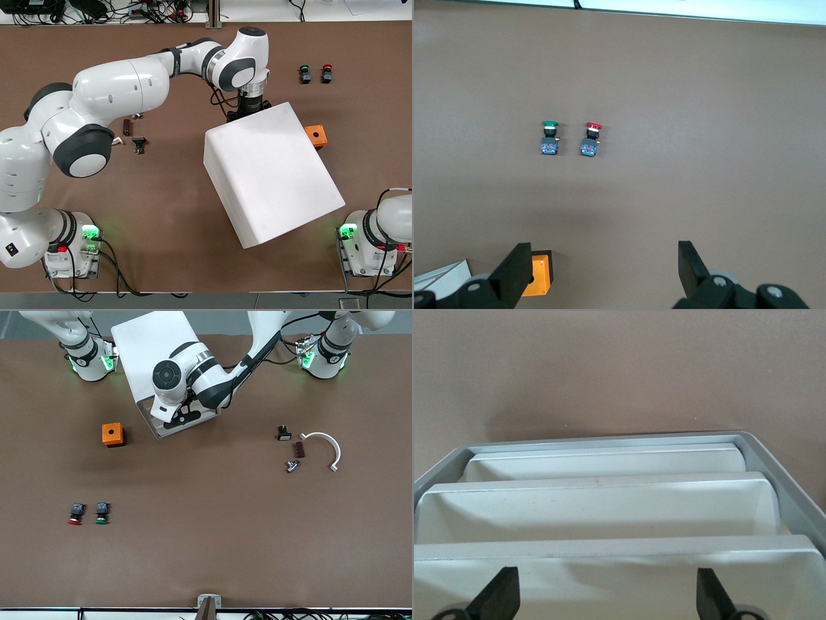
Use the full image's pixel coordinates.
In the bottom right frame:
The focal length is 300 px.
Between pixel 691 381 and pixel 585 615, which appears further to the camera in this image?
pixel 691 381

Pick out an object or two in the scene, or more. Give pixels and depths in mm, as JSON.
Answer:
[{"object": "top drawer", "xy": [602, 565], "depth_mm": 160}]

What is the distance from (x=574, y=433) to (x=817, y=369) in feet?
0.737

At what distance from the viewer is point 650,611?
0.569 ft

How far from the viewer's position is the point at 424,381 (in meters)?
0.291

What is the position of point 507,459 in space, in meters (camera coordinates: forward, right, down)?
(0.290, -0.107, -0.005)

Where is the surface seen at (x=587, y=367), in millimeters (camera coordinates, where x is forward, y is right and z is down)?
(271, -29, -87)

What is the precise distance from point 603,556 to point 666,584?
0.039 m

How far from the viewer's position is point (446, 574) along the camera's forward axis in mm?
170

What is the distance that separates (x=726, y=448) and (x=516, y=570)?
0.663ft

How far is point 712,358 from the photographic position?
0.842 ft

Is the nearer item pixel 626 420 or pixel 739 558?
pixel 739 558

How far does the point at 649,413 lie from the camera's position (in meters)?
0.285

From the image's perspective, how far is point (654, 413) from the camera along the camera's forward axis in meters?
0.285

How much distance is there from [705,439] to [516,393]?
183mm

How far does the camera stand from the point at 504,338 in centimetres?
26.5

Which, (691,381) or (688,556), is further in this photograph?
(691,381)

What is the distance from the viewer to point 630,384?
274mm
